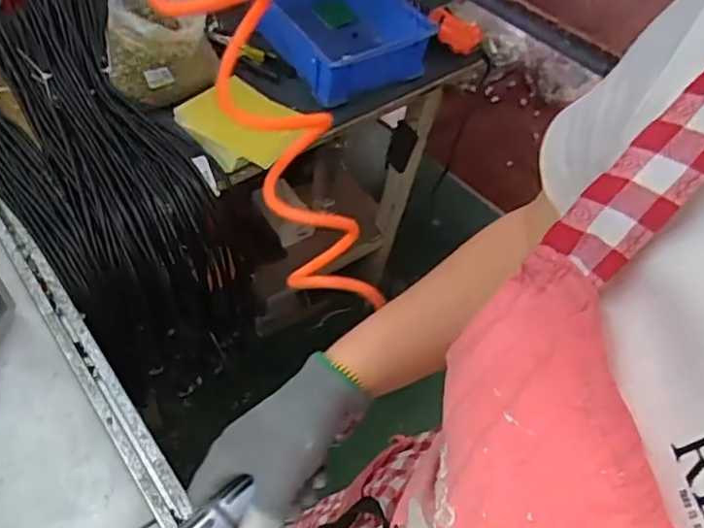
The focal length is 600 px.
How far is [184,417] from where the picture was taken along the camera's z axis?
4.579 feet

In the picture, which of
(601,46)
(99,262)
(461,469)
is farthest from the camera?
(601,46)

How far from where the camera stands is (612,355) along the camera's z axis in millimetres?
217

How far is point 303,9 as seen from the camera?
1184 millimetres

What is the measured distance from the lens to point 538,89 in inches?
69.30

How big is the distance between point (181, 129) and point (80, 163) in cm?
16.9

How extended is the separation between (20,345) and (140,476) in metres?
0.24

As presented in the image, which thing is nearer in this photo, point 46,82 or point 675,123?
point 675,123

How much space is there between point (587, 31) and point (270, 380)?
933 millimetres

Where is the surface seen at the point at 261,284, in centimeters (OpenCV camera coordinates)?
(-20.3, 4.9, 130.6)

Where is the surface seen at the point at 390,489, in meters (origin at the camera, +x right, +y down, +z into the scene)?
(0.027, 0.168, 0.436)

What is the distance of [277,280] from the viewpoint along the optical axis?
132.6cm

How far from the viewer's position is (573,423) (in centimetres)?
22.0

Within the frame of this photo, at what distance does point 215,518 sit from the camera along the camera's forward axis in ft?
1.20

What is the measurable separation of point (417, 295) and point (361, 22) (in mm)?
904

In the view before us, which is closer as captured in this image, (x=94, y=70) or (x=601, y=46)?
(x=94, y=70)

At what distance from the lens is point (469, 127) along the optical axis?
1.65 m

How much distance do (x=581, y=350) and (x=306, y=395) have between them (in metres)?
0.20

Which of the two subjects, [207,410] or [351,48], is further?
[207,410]

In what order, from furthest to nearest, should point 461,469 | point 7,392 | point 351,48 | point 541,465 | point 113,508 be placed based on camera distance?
point 351,48 → point 7,392 → point 113,508 → point 461,469 → point 541,465

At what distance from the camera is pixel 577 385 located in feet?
0.73

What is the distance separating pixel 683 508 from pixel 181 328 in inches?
32.78

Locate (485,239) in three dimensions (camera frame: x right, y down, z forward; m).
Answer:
(0.088, -0.014, 0.447)
